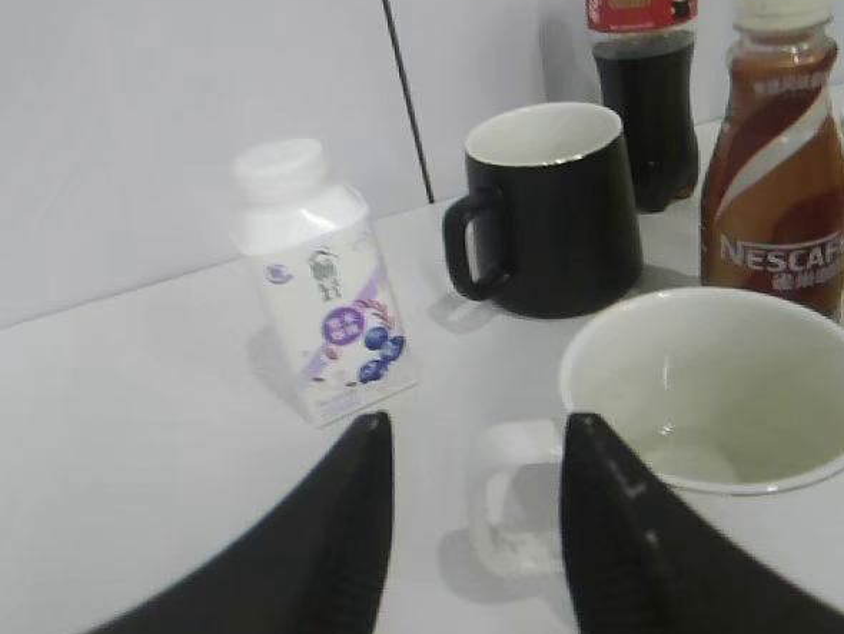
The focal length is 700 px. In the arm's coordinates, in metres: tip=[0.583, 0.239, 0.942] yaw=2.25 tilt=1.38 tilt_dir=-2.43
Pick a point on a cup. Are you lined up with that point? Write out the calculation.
Cup: at (743, 430)
Spot straight below the gripper: below the image
Offset right in the image ≈ 0.078 m
Offset up in the image ≈ 0.086 m
Image right, in the arm's axes = (cos(yaw), sin(yaw)) = (cos(2.25), sin(2.25)) = (-0.628, 0.778)
Image up, in the arm's axes = (-sin(yaw), cos(yaw)) = (-0.778, -0.628)
Move = offset right · image right + offset up · image up = 0.078 · (-0.628, 0.778) + 0.086 · (-0.778, -0.628) = (-0.116, 0.007) m
Target = tip + move = (0.583, 0.239) + (-0.116, 0.007) = (0.467, 0.246) m
Distance to move = √((-0.116)² + 0.007²) = 0.116 m
Lined up (within 0.02 m)? 0.116 ≥ 0.02, so no
